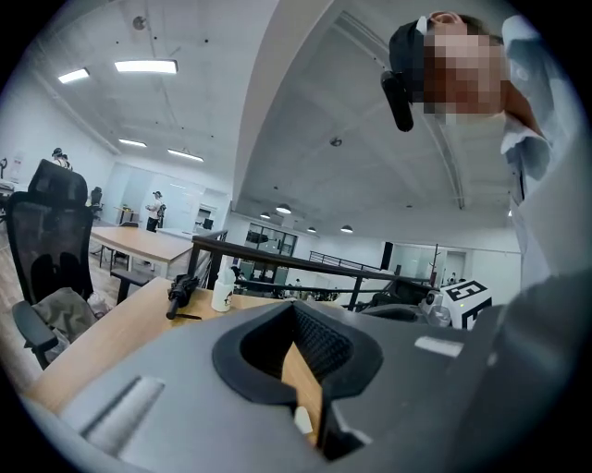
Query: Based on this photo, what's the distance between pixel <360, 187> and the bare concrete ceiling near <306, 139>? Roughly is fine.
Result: 235 cm.
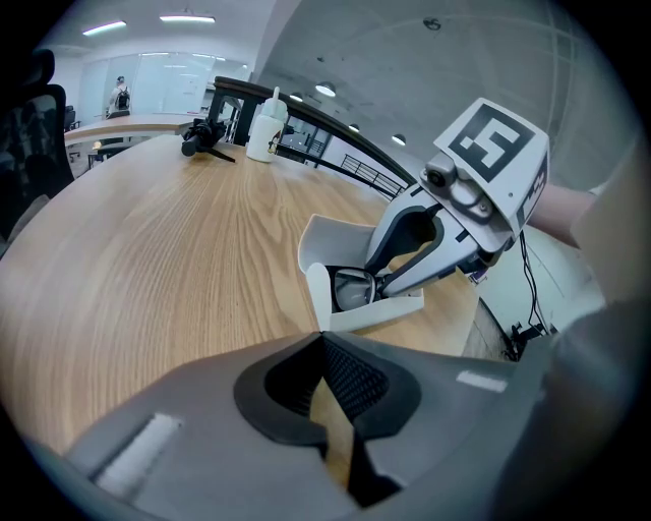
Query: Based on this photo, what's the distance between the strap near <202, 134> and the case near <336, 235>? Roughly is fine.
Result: 43 cm.
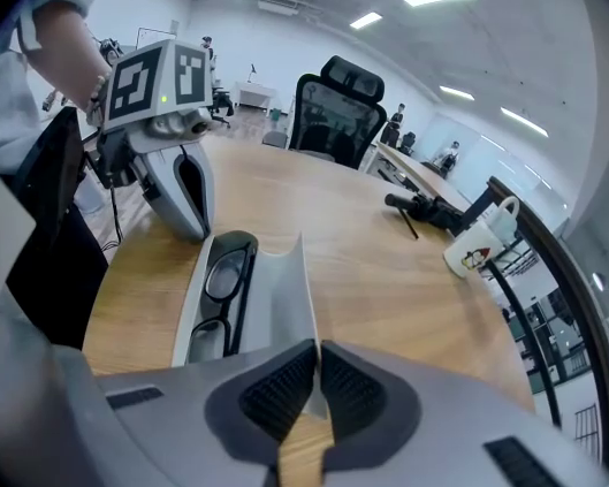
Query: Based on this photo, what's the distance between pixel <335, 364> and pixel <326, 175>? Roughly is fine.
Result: 42 cm.
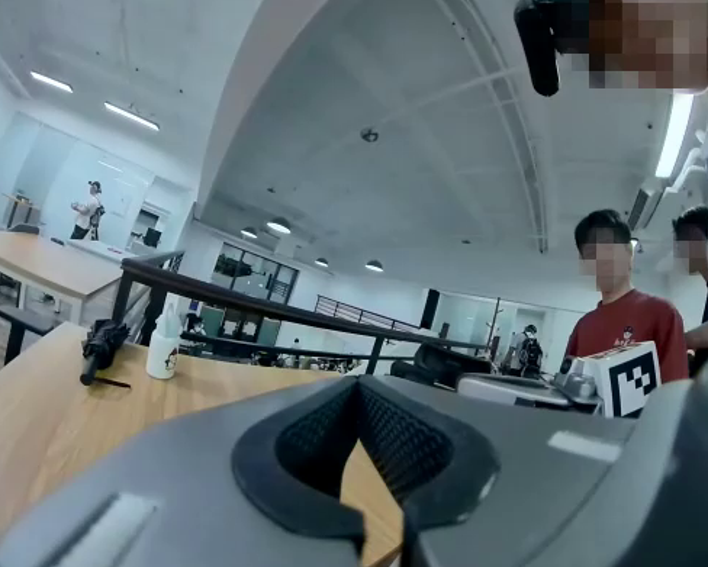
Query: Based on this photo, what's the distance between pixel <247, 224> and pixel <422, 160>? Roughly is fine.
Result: 487 cm.
